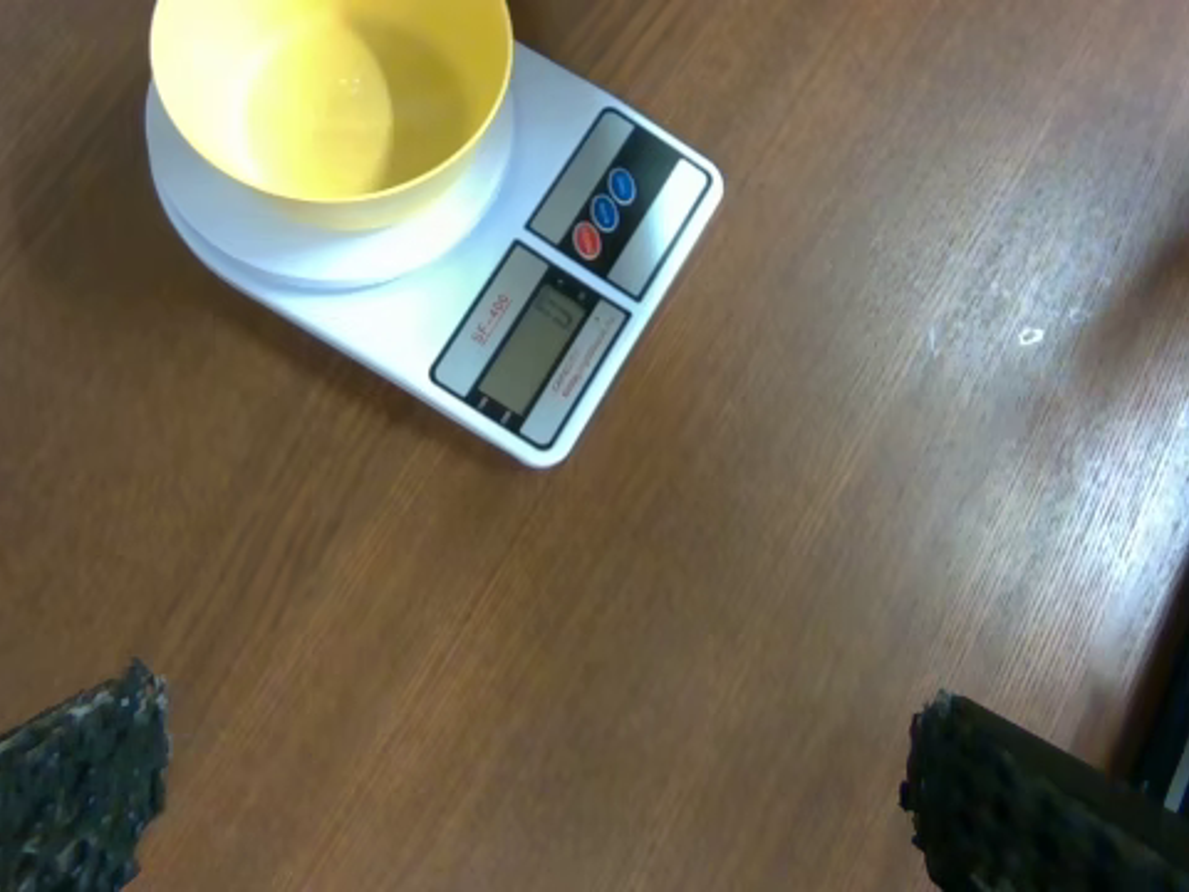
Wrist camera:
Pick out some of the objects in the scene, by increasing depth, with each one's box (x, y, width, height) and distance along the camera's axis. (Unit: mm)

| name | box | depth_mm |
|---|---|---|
| yellow bowl | [151, 0, 362, 230] | 310 |
| white digital kitchen scale | [146, 45, 577, 423] | 320 |

